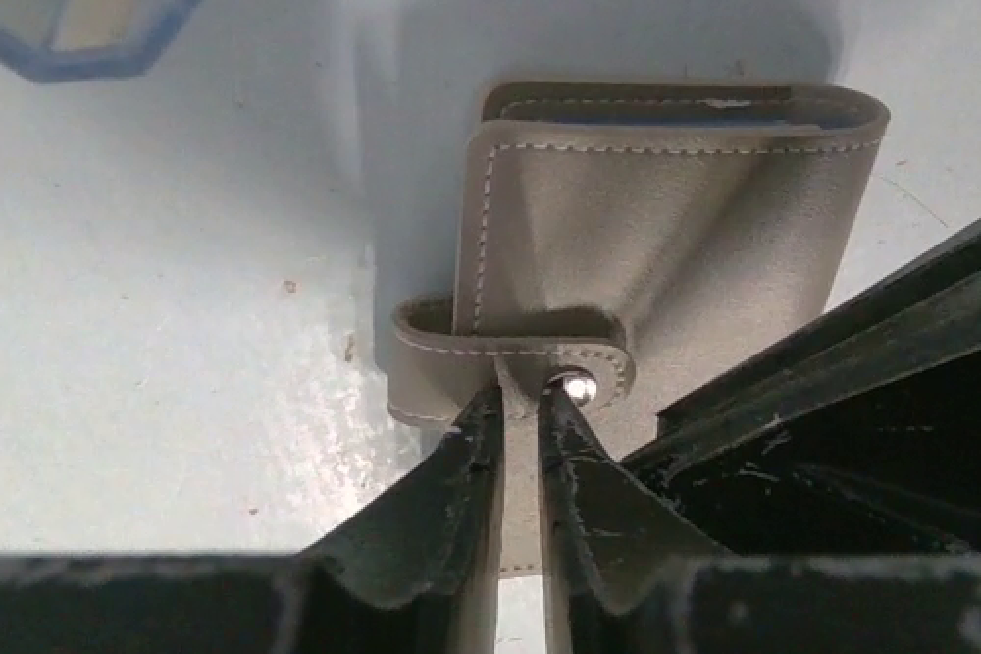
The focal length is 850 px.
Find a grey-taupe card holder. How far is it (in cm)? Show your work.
Pixel: (664, 199)
Edge pixels: (410, 423), (786, 84)
Size in the image = √((786 − 410)² + (423 − 84)²) = 506 px
Real size ≈ 9.1 cm
Depth = focal length × real size ÷ size in the image = 850 × 9.1 ÷ 506 = 15.3 cm
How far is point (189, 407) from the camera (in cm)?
15.1
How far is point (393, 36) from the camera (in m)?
0.127
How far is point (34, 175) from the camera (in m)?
0.121
